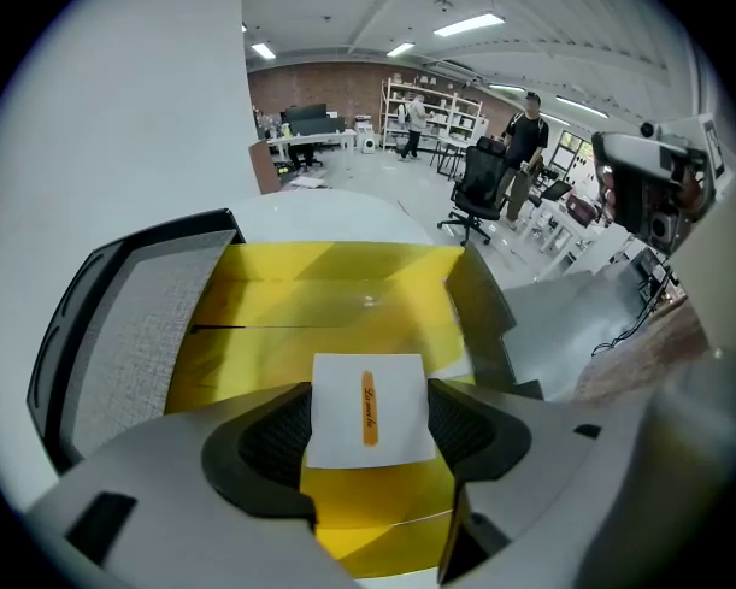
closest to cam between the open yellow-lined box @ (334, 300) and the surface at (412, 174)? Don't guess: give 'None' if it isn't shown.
It's the open yellow-lined box @ (334, 300).
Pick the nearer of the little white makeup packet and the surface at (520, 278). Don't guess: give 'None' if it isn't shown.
The little white makeup packet is closest.
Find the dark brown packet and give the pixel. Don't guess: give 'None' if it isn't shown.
None
